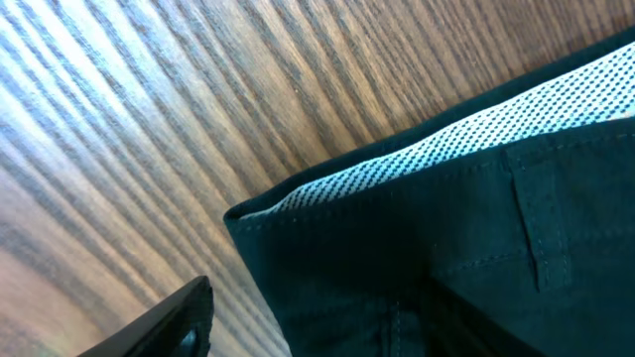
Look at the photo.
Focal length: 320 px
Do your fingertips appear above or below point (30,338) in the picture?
The fingertips appear above point (30,338) in the picture.
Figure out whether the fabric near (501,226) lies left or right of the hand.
Right, I think.
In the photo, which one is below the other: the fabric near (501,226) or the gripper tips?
In the photo, the gripper tips are below the fabric near (501,226).
